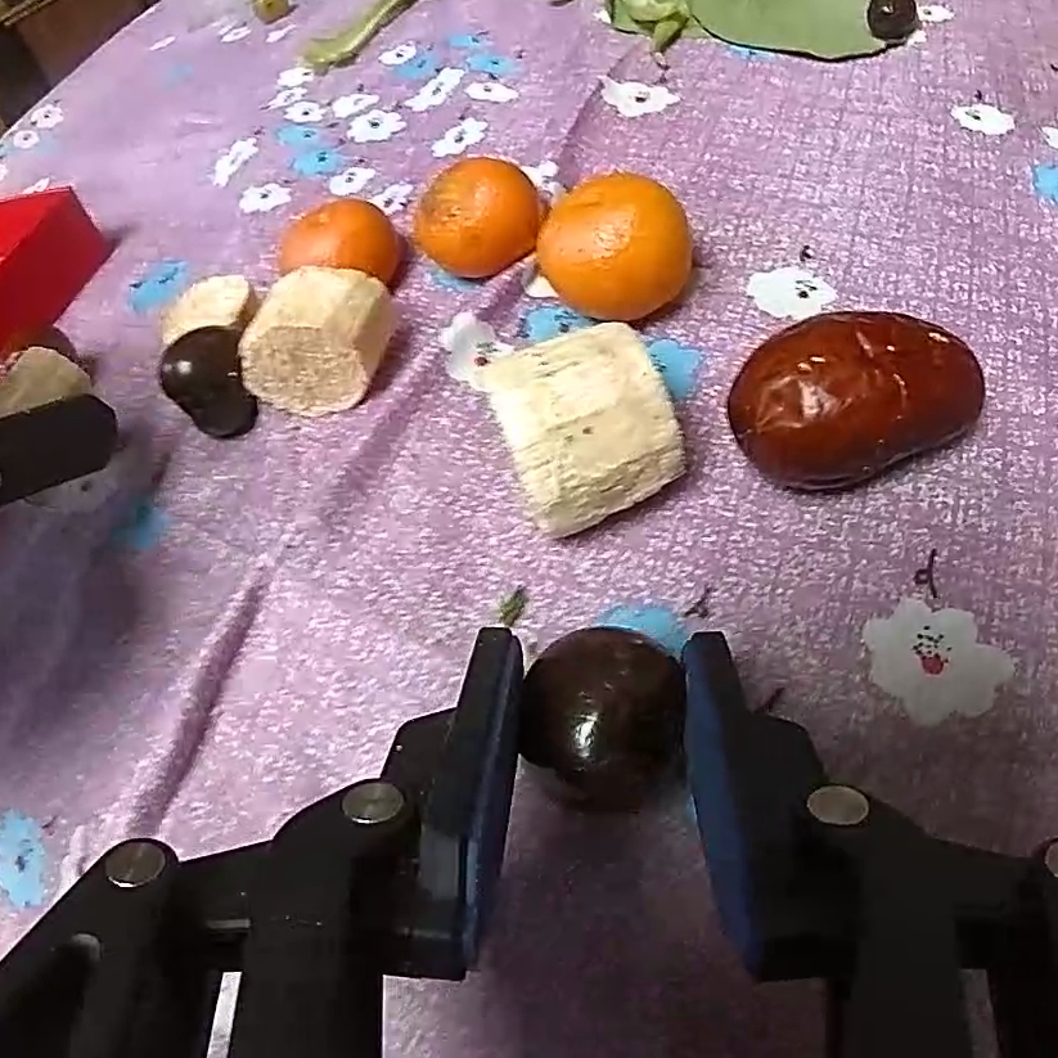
(1) If this photo were flipped horizontally, which side of the dark fruit at (600, 699) would the brown date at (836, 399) appear on, right or left?
1) right 2) left
Solution: 2
(2) With scissors working up from the picture's bottom, which of the brown date or the dark fruit at (600, 699) do they reach first?
1) the brown date 2) the dark fruit
Solution: 2
(3) With the camera held level facing south, which way from centre lies the brown date, west or east?
1) east 2) west
Solution: 2
(4) Reading the image from its top edge downward, does the dark fruit at (600, 699) come after the brown date?
1) no 2) yes
Solution: 2
(5) Would a student be correct in claiming the camera is closer to the dark fruit at (600, 699) than to the orange at (615, 242)?
1) yes 2) no
Solution: 1
